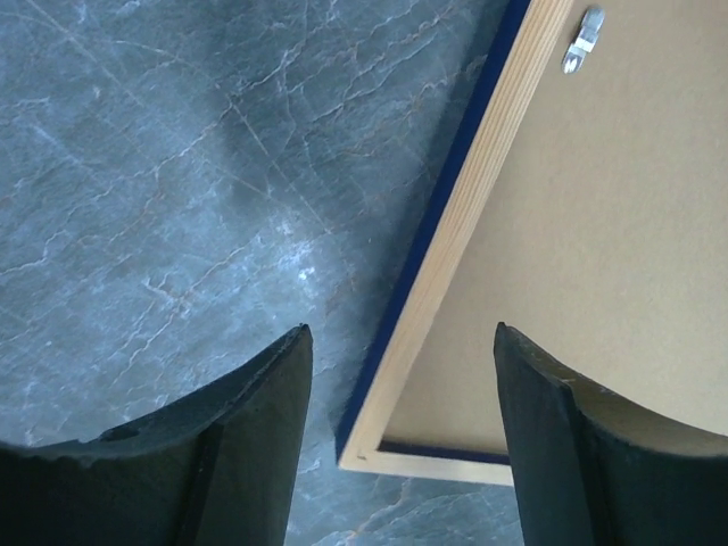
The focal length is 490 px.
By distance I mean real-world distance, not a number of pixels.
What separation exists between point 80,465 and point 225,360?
191mm

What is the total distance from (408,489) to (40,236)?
0.22 m

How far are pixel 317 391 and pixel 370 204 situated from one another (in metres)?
0.10

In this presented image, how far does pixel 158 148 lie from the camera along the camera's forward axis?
0.18 meters

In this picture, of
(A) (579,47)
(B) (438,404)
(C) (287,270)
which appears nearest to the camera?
(A) (579,47)

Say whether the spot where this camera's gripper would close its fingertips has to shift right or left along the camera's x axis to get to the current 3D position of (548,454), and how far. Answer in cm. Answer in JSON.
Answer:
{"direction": "right", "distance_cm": 2.2}

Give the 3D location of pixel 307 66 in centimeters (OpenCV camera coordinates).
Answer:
(-2.0, -7.3, 17.8)

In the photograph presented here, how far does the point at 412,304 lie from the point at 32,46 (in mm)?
157

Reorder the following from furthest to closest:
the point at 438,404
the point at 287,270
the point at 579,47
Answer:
the point at 438,404 → the point at 287,270 → the point at 579,47

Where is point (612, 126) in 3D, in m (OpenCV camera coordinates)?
(0.101, -0.059, 0.190)

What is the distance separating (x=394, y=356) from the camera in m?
0.22

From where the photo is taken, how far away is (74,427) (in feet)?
0.78

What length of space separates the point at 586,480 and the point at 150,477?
0.193 ft

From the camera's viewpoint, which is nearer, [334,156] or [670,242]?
[334,156]

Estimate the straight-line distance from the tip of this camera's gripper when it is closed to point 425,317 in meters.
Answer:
0.06

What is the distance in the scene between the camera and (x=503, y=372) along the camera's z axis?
0.13 meters

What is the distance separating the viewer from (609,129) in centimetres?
19.1

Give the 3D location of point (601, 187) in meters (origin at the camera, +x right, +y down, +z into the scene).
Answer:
(0.102, -0.037, 0.203)

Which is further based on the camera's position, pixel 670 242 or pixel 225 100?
pixel 670 242

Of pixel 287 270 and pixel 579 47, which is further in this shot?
pixel 287 270

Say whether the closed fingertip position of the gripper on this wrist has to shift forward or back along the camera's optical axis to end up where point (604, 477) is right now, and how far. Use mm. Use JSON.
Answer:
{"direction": "back", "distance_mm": 85}

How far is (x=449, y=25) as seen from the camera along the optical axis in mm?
176

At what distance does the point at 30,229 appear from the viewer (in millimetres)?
193

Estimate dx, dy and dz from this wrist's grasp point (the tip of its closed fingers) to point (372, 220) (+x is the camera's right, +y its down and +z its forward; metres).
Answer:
(-0.008, -0.041, 0.059)

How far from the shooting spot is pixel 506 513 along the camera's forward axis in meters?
0.31

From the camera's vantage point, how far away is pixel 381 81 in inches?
7.18

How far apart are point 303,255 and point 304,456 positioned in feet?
0.39
